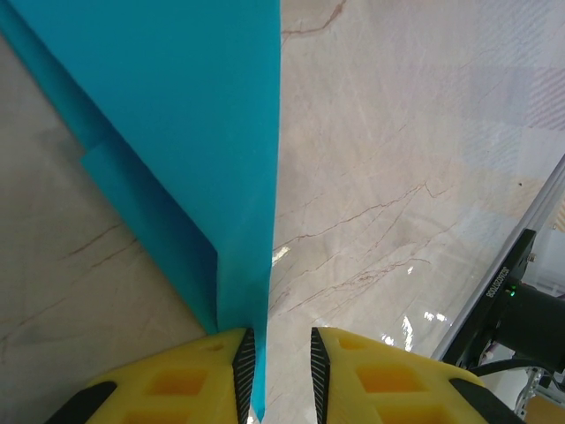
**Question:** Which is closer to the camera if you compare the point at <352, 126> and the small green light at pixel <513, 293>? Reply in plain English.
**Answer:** Checking the point at <352, 126> against the small green light at pixel <513, 293>, the one with less depth is the point at <352, 126>.

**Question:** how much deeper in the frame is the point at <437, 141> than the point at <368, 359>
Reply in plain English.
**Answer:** The point at <437, 141> is more remote from the camera than the point at <368, 359> by 7.4 cm.

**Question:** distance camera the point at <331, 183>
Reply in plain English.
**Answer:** The point at <331, 183> lies at roughly 10.0 cm from the camera.

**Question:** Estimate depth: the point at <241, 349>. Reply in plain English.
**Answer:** The distance between the lens and the point at <241, 349> is 7.7 cm.

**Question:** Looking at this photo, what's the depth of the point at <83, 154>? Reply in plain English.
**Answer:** As far as I can tell, the point at <83, 154> is 5.3 cm from the camera.

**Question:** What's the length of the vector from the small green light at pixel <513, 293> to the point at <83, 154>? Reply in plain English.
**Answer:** Going straight from the small green light at pixel <513, 293> to the point at <83, 154> covers 38.0 cm.

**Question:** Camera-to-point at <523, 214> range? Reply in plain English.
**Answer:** From the viewpoint of this photo, the point at <523, 214> is 34.3 cm away.

